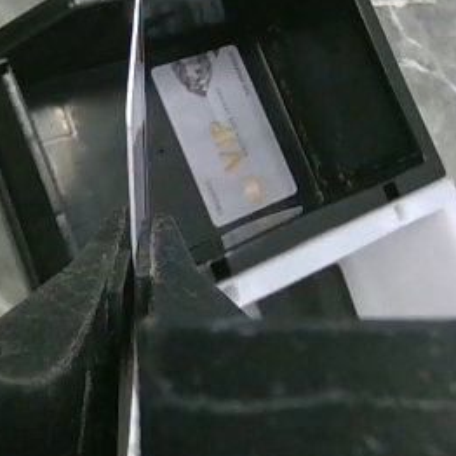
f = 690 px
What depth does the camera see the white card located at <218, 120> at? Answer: Around 35.1 cm
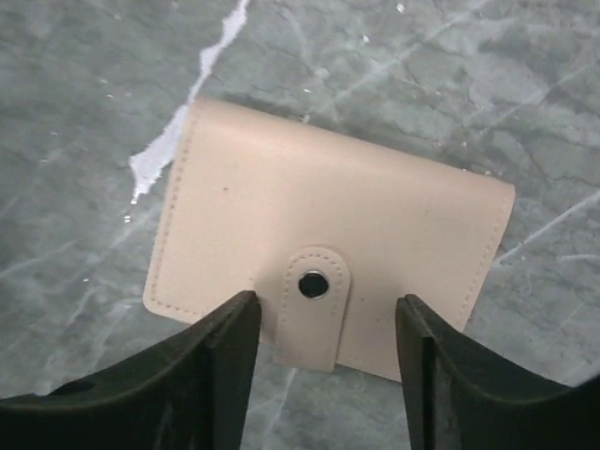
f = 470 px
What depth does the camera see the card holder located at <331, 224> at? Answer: Around 14.6 cm
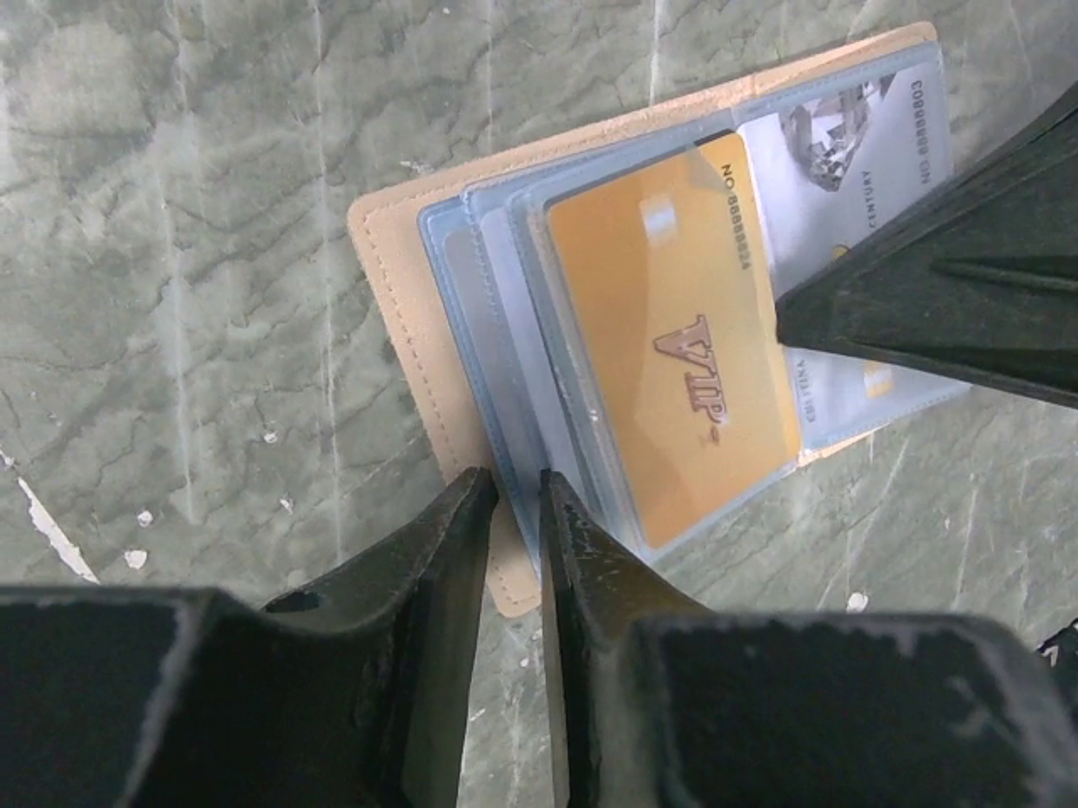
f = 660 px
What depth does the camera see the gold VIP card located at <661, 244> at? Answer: Around 14.7 cm
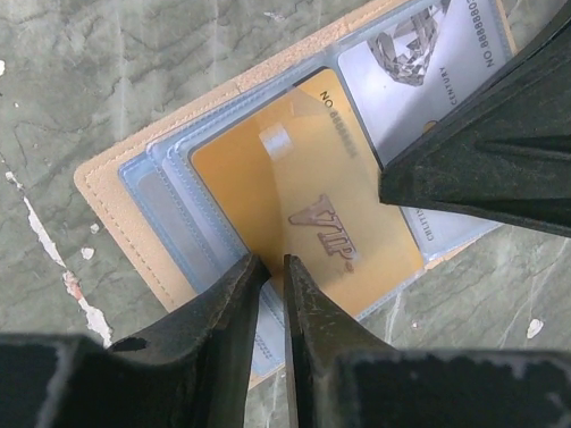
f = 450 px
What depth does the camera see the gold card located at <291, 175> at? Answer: Around 14.7 cm
